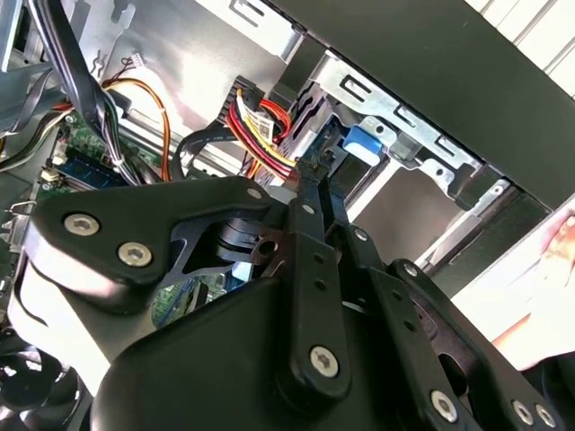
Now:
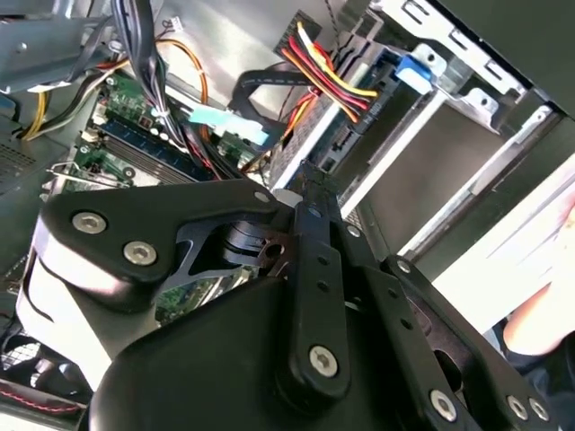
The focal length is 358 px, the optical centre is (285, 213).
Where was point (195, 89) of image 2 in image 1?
[159, 126]
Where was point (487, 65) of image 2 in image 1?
[437, 141]
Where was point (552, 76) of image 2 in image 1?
[505, 154]
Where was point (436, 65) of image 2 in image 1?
[385, 136]
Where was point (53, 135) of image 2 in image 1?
[14, 171]
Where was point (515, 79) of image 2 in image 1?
[468, 154]
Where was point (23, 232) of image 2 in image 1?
out of view
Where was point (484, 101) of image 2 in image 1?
[440, 171]
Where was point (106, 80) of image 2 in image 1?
[65, 118]
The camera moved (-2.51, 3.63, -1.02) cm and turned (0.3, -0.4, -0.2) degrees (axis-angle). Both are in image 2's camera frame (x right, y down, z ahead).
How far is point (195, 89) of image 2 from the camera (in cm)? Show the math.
In image 1: (159, 126)
Lens distortion: small
With the camera's turn undone = (159, 126) rotated by (-0.3, 0.4, 0.2) degrees = (162, 128)
Disparity in y = 128 − 89 = 39 px
Pixels from centre = 128 − 213 = -85 px
Depth = (focal length × move down − pixels from centre × move ahead) ÷ disparity = (358 × 3.63 − (-85) × (-1.02)) ÷ 39 = (1299.54 − 86.7) ÷ 39 = 1212.84 ÷ 39 = 31.1 cm
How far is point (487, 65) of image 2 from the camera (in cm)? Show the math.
In image 1: (437, 141)
Lens distortion: small
With the camera's turn undone = (437, 141) rotated by (-0.3, 0.4, 0.2) degrees = (440, 143)
Disparity in y = 143 − 65 = 78 px
Pixels from centre = 143 − 213 = -70 px
Depth = (focal length × move down − pixels from centre × move ahead) ÷ disparity = (358 × 3.63 − (-70) × (-1.02)) ÷ 78 = (1299.54 − 71.4) ÷ 78 = 1228.14 ÷ 78 = 15.7 cm
